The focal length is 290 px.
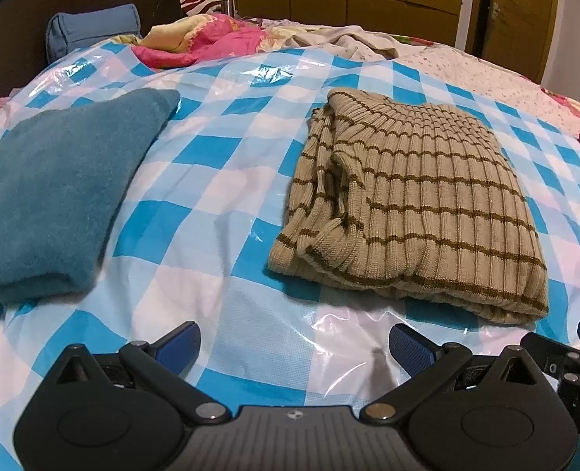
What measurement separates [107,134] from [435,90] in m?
0.480

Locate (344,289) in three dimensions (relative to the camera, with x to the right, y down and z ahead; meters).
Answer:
(0.033, 0.032, 0.169)

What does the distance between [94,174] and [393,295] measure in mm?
230

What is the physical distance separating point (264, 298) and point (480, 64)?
103.8cm

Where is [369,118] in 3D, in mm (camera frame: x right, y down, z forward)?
(62, -94, 213)

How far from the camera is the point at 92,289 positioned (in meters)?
0.168

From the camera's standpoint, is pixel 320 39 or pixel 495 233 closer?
pixel 495 233

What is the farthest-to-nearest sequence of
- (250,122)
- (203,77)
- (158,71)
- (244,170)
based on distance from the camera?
(158,71), (203,77), (250,122), (244,170)

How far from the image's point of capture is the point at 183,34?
582 millimetres

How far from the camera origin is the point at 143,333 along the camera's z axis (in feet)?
0.489

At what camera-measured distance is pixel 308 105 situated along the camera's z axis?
340 millimetres

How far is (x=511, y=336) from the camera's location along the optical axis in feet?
0.469

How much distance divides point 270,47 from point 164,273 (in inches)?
29.38

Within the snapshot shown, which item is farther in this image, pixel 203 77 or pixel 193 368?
pixel 203 77

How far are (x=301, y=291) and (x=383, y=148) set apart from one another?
11.8cm

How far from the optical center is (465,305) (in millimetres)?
148

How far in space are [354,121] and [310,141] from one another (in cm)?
4.1

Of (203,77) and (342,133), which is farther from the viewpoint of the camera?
(203,77)

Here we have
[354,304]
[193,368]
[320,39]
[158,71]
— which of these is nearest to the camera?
[193,368]

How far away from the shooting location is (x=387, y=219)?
6.70 inches

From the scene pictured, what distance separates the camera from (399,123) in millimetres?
219

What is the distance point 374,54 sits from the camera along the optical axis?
0.596 m

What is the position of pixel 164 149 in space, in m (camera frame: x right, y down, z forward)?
(-0.135, -0.095, 0.284)
